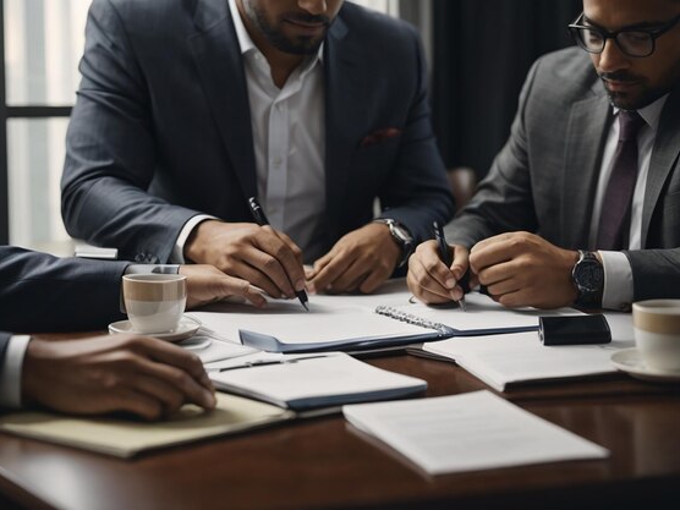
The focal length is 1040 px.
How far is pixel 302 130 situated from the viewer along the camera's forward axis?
2.56 m

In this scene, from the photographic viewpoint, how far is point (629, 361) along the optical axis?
138 cm

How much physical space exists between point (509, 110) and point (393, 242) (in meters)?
1.61

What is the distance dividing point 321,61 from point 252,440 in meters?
1.58

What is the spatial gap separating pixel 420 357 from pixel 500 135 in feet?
7.33

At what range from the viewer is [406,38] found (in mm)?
2648

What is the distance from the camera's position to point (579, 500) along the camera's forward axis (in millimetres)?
988

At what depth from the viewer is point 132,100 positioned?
237 centimetres

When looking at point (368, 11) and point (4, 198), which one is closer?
point (368, 11)

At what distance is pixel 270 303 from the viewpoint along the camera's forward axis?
185 cm

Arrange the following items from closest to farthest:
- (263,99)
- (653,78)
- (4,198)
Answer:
1. (653,78)
2. (263,99)
3. (4,198)

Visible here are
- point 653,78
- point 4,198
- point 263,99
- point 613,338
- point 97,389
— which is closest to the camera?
point 97,389

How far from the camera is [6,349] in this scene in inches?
47.0

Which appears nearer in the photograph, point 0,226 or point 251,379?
point 251,379

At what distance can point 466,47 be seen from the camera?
142 inches

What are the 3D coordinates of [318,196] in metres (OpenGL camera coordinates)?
(-0.05, 0.15, -2.57)

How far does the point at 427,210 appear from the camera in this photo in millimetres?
2469

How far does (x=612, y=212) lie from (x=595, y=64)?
0.31 meters

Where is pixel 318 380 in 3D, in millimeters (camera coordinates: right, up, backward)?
(-27, -156, -1293)

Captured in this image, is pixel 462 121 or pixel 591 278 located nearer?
pixel 591 278

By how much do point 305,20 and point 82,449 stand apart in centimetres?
148

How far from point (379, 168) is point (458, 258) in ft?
2.50

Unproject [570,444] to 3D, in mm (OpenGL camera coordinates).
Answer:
(237, -195, -1070)
